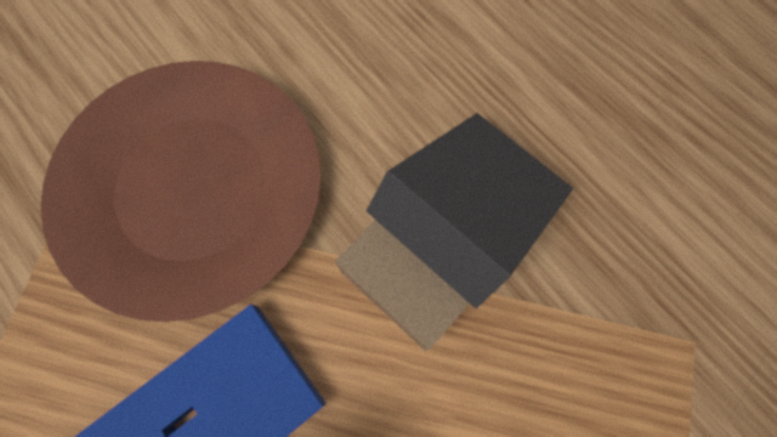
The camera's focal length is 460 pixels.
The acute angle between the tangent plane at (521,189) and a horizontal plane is 33°.
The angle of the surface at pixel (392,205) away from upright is 33°.
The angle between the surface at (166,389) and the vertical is 90°.
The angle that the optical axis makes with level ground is 74°.
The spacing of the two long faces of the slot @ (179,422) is 0.2 inches.
